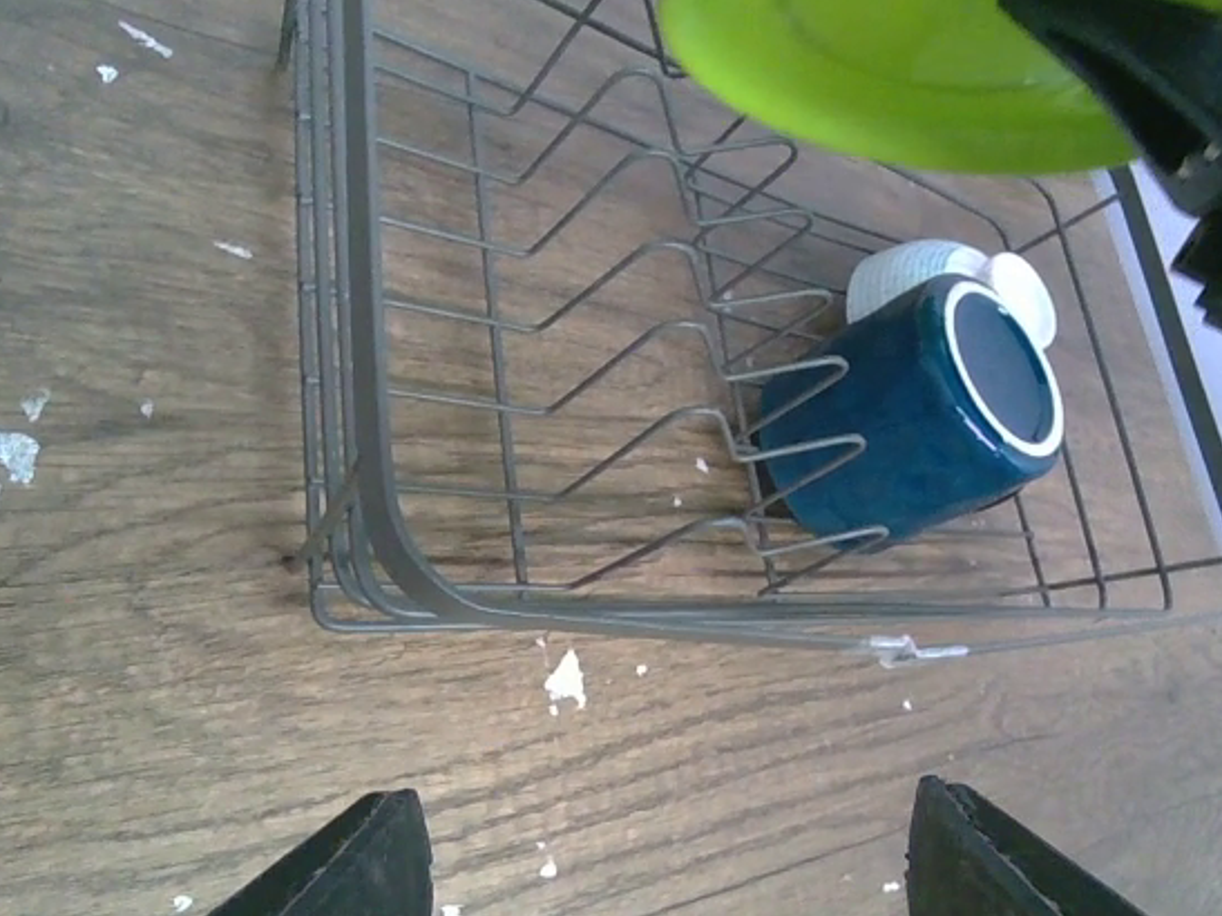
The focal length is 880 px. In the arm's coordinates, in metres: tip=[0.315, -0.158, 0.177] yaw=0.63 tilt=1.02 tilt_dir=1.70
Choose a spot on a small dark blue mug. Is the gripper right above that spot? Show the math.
Small dark blue mug: pixel (950, 392)
Where the gripper would land: (261, 875)
Gap right in the image ~ 0.169 m
Gap up in the image ~ 0.150 m
Image right, in the arm's axes = (cos(yaw), sin(yaw)) = (cos(0.63), sin(0.63)) = (0.808, 0.589)
Image up, in the arm's axes = (-sin(yaw), cos(yaw)) = (-0.589, 0.808)
Move = gap right * image right + gap up * image up = 0.169 * (0.808, 0.589) + 0.150 * (-0.589, 0.808) = (0.048, 0.221) m
Goal = tip + move = (0.315, -0.158) + (0.048, 0.221) = (0.363, 0.063) m
Distance to move = sqrt(0.048**2 + 0.221**2) = 0.226 m
Lined up (within 0.02 m)? 0.226 >= 0.02, so no
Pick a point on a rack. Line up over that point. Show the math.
Rack: pixel (561, 262)
Where the gripper would land: (261, 875)
Gap right in the image ~ 0.074 m
Gap up in the image ~ 0.222 m
Image right, in the arm's axes = (cos(yaw), sin(yaw)) = (cos(0.63), sin(0.63)) = (0.808, 0.589)
Image up, in the arm's axes = (-sin(yaw), cos(yaw)) = (-0.589, 0.808)
Move = gap right * image right + gap up * image up = 0.074 * (0.808, 0.589) + 0.222 * (-0.589, 0.808) = (-0.071, 0.223) m
Goal = tip + move = (0.315, -0.158) + (-0.071, 0.223) = (0.244, 0.065) m
Distance to move = sqrt((-0.071)**2 + 0.223**2) = 0.234 m
Lined up to begin with (within 0.02 m)? 0.234 >= 0.02, so no
